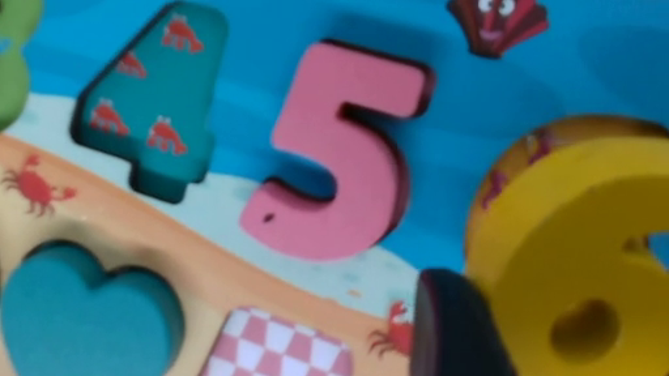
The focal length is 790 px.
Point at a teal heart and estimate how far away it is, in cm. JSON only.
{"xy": [92, 336], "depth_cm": 14.4}
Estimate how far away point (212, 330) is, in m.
0.15
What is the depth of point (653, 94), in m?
0.12
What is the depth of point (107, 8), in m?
0.15
